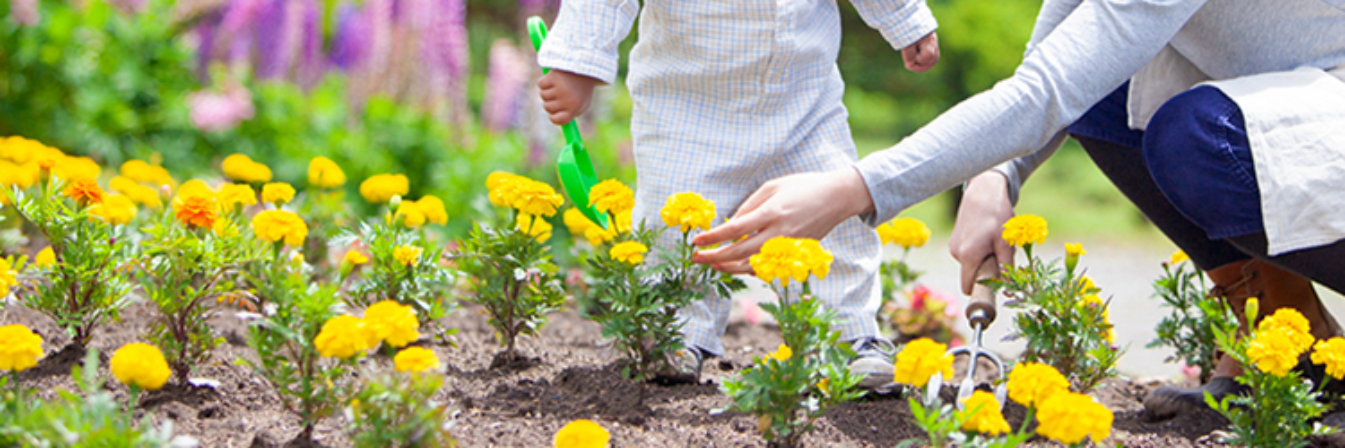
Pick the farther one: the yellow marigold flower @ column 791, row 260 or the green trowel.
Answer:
The green trowel.
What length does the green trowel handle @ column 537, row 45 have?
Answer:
0.14 metres.
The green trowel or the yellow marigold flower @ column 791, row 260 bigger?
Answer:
The green trowel.
